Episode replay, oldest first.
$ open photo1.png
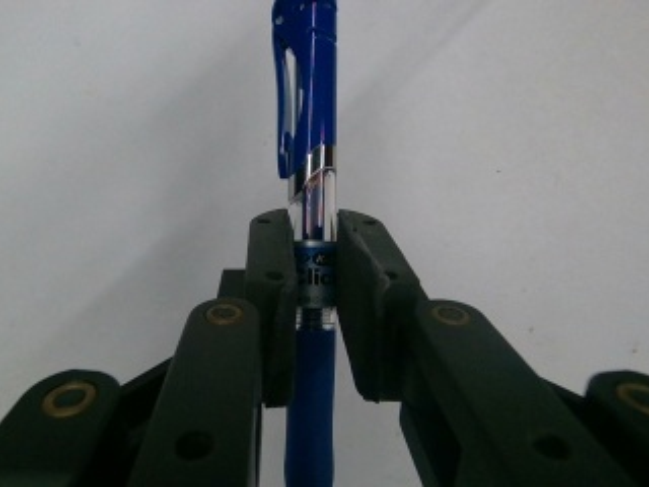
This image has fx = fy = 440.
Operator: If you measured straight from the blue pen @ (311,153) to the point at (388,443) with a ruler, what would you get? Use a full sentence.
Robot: Measured in 3D, the distance from the blue pen @ (311,153) to the point at (388,443) is 4.6 inches.
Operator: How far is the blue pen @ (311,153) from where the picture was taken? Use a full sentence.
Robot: The estimated depth of the blue pen @ (311,153) from the camera is 3.6 inches.
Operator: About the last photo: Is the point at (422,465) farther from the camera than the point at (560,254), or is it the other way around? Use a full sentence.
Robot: Of the point at (422,465) and the point at (560,254), the one with the larger depth is the point at (560,254).
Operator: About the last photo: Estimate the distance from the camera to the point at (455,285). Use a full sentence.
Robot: Relative to the camera, the point at (455,285) sits at a depth of 6.7 inches.
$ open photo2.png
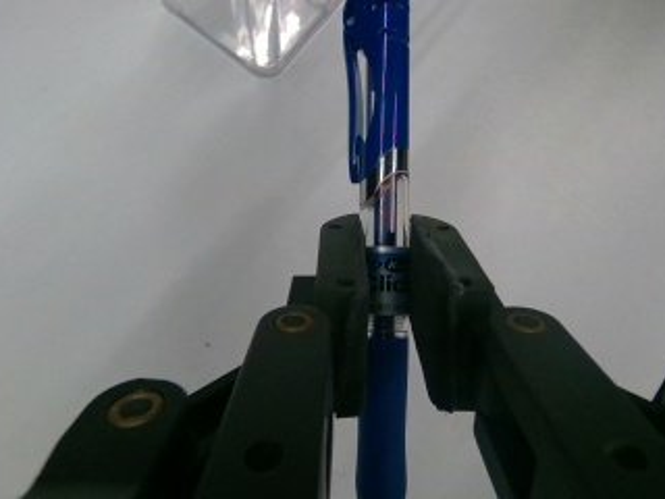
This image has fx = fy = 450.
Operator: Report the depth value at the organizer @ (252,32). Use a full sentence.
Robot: In this image, the depth of the organizer @ (252,32) is roughly 7.6 inches.
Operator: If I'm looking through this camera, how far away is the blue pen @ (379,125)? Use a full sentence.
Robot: The camera sees the blue pen @ (379,125) at a depth of 3.6 inches.
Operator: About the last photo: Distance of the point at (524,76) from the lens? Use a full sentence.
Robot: The distance from the camera to the point at (524,76) is 8.0 inches.
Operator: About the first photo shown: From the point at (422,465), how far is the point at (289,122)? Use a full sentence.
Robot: A straight line from the point at (422,465) to the point at (289,122) would be 2.8 inches long.
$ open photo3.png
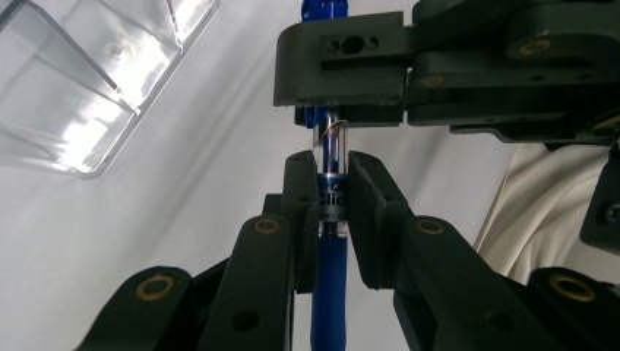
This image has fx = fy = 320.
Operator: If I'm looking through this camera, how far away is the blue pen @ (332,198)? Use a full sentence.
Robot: The blue pen @ (332,198) lies at roughly 3.6 inches from the camera.
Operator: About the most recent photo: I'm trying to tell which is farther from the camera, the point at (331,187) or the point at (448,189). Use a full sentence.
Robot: In terms of distance to the camera, between the point at (331,187) and the point at (448,189) the larger belongs to the point at (448,189).
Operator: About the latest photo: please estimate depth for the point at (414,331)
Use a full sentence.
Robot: The range from the camera to the point at (414,331) is 2.7 inches.
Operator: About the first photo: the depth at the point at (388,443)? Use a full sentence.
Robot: The point at (388,443) is at a depth of 6.3 inches.
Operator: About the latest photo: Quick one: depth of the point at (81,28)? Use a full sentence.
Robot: Looking through the camera, the point at (81,28) is about 3.7 inches away.
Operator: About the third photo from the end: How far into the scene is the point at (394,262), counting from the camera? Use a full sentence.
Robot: Measured from the camera, the point at (394,262) is 3.3 inches away.
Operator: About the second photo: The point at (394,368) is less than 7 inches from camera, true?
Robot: yes
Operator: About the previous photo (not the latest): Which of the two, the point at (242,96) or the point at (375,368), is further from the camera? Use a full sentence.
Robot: From the camera's viewpoint, the farther of the point at (242,96) and the point at (375,368) is the point at (242,96).
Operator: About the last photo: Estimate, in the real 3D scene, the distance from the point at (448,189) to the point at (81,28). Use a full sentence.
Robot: distance from the point at (448,189) to the point at (81,28) is roughly 8.2 inches
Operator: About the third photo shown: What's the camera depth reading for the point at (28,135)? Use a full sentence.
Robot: From the lens, the point at (28,135) is about 3.9 inches away.
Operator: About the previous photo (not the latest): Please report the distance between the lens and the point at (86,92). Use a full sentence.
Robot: Looking through the camera, the point at (86,92) is about 7.2 inches away.
